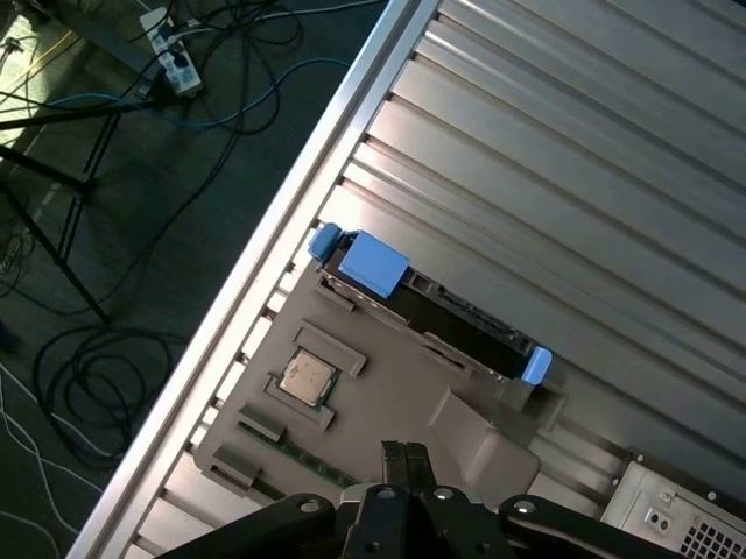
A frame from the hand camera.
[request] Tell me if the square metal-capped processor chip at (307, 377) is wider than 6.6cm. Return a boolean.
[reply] False
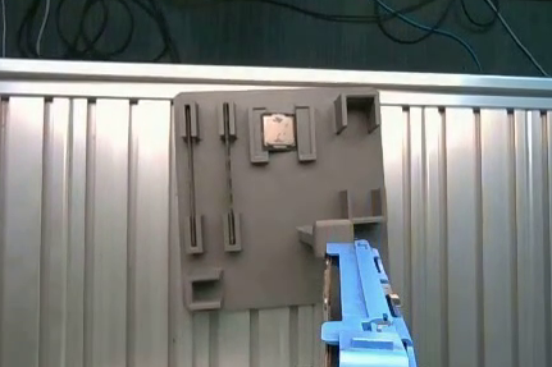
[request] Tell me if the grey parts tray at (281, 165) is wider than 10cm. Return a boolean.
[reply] True
